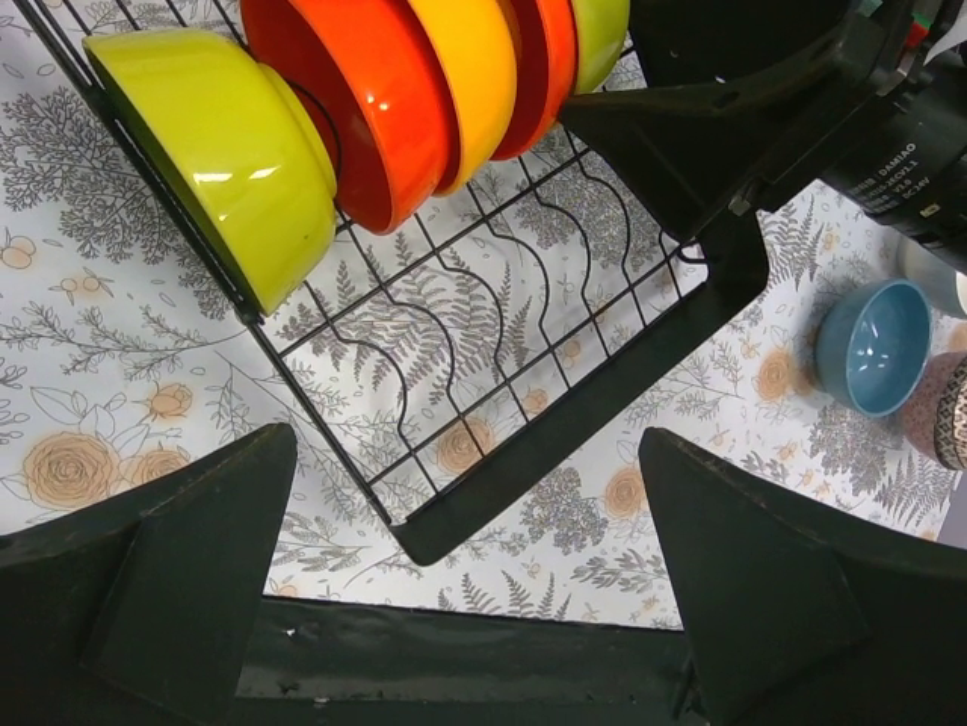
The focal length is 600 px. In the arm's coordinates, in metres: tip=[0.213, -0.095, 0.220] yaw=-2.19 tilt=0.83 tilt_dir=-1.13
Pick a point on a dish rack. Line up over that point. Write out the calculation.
Dish rack: pixel (434, 522)
Where the gripper would land: (298, 343)
Error right in the picture ~ 0.053 m
Error up in the picture ~ -0.090 m
Picture right, in the arm's axes = (cos(yaw), sin(yaw)) = (cos(-2.19), sin(-2.19)) = (-0.580, -0.814)
Picture up, in the arm's axes = (-sin(yaw), cos(yaw)) = (0.814, -0.580)
Move = error right * picture right + error up * picture up = 0.053 * (-0.580, -0.814) + (-0.090) * (0.814, -0.580) = (-0.104, 0.009) m
New position = tip + move = (0.213, -0.095) + (-0.104, 0.009) = (0.109, -0.086) m
Distance to move = sqrt((-0.104)**2 + 0.009**2) = 0.104 m
Lined up to begin with (within 0.02 m)? 0.104 >= 0.02, so no
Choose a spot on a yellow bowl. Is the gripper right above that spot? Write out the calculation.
Yellow bowl: pixel (222, 127)
Where the gripper would land: (298, 343)
Error right in the picture ~ -0.044 m
Error up in the picture ~ 0.087 m
Picture right, in the arm's axes = (cos(yaw), sin(yaw)) = (cos(-2.19), sin(-2.19)) = (-0.580, -0.814)
Picture up, in the arm's axes = (-sin(yaw), cos(yaw)) = (0.814, -0.580)
Move = error right * picture right + error up * picture up = -0.044 * (-0.580, -0.814) + 0.087 * (0.814, -0.580) = (0.096, -0.015) m
New position = tip + move = (0.213, -0.095) + (0.096, -0.015) = (0.309, -0.110) m
Distance to move = sqrt(0.096**2 + (-0.015)**2) = 0.097 m
Lined up (within 0.02 m)? 0.097 >= 0.02, so no
